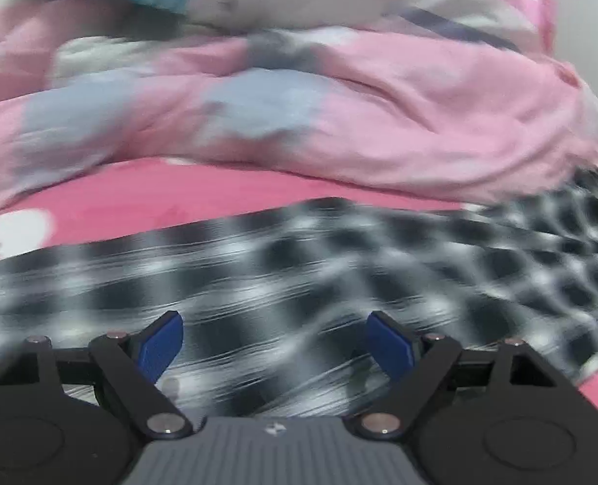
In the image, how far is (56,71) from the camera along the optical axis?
0.431 meters

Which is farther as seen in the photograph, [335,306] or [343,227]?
[343,227]

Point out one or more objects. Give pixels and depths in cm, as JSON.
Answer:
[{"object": "pink bed", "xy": [183, 196], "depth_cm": 35.7}, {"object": "blurred plaid shirt", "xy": [320, 260], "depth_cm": 28.4}]

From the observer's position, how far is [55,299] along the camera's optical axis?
0.210 meters

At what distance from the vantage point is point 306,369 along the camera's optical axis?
0.588 feet

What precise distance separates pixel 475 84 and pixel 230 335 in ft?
1.534

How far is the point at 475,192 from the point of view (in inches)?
15.18

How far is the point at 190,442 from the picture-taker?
0.058 m

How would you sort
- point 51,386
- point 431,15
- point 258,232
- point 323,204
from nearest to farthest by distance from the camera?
1. point 51,386
2. point 258,232
3. point 323,204
4. point 431,15

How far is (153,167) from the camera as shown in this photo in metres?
0.408

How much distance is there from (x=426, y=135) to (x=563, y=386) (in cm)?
39.6

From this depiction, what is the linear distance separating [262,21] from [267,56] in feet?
0.214

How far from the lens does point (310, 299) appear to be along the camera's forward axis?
246 mm

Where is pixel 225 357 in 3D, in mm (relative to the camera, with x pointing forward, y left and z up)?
(195, 40, -65)

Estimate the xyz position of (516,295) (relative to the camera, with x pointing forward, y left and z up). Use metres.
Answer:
(0.257, -0.177, -0.044)

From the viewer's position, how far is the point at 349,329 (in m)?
0.207

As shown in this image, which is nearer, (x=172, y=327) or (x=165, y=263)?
(x=172, y=327)

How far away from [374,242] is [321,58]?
0.299 metres
